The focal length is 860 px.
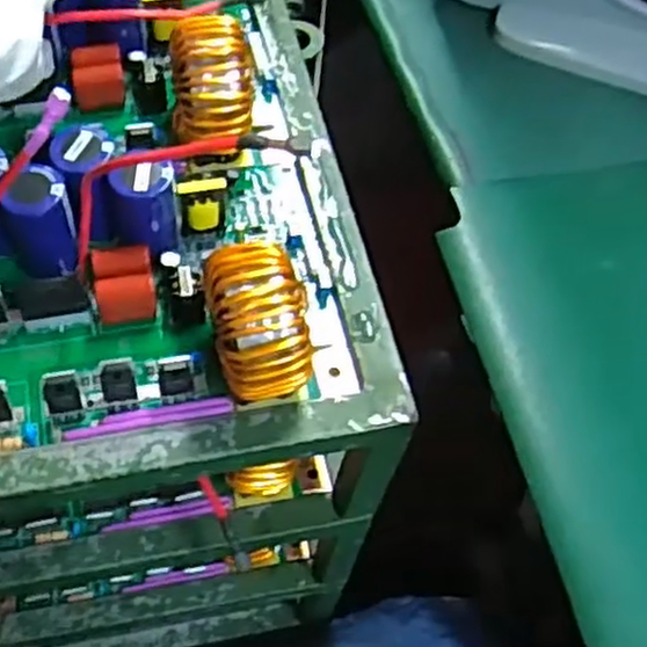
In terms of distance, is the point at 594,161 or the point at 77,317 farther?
the point at 594,161

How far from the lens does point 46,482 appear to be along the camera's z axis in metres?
0.348

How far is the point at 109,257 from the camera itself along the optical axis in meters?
0.387

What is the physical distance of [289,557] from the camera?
588 mm

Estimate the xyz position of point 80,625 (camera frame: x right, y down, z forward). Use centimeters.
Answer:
(-15.9, 19.8, 54.7)

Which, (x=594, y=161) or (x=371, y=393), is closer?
(x=371, y=393)

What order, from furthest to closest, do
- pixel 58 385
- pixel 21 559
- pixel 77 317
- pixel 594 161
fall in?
1. pixel 594 161
2. pixel 21 559
3. pixel 77 317
4. pixel 58 385

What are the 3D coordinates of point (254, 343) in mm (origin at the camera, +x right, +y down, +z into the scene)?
(-28, 8, 339)

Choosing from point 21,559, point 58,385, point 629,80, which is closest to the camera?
point 58,385

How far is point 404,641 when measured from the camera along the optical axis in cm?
61.5

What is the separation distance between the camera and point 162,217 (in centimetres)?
40.3

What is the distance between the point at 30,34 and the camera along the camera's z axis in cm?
36.4

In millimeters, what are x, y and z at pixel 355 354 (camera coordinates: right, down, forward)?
(14, 14, 393)

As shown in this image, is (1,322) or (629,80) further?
(629,80)

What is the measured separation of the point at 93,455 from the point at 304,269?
0.132 meters

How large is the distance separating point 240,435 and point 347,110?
455 mm

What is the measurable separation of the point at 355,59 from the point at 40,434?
49.1cm

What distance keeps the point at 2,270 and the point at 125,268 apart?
68 mm

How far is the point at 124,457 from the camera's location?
355mm

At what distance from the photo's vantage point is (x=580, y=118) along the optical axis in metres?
0.647

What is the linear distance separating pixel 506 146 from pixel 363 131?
15.8 cm

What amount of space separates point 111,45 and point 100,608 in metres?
0.353

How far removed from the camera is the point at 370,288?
1.347 feet
